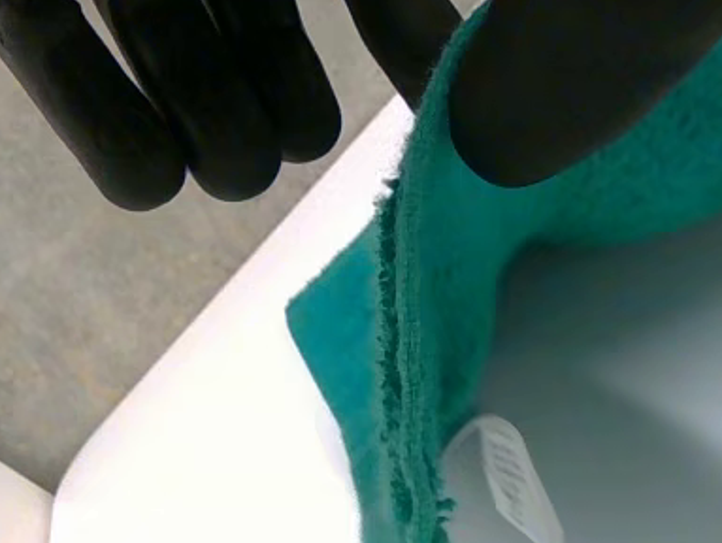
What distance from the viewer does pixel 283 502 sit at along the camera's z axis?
13.59 inches

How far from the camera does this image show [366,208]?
49.8 cm

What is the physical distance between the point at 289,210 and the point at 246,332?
0.140m

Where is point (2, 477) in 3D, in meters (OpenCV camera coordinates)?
(-0.272, 0.156, 0.558)

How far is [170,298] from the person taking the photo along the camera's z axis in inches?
23.68

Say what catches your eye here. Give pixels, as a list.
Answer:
- white label [513,491]
- towel [410,374]

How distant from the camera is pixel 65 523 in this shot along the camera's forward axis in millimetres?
528

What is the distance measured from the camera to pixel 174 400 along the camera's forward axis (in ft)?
1.732

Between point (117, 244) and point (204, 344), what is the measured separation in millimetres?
107

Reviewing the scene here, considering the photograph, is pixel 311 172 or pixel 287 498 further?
pixel 311 172

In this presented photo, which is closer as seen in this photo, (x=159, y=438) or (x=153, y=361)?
(x=159, y=438)

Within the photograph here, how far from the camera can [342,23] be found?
58.8cm

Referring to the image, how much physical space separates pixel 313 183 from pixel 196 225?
102mm

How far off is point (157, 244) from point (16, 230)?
0.350 feet

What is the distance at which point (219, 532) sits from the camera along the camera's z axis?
1.209 feet

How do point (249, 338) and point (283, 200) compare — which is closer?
point (249, 338)

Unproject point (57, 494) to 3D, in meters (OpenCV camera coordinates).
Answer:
(-0.237, 0.174, 0.577)

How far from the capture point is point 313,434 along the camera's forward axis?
362 millimetres
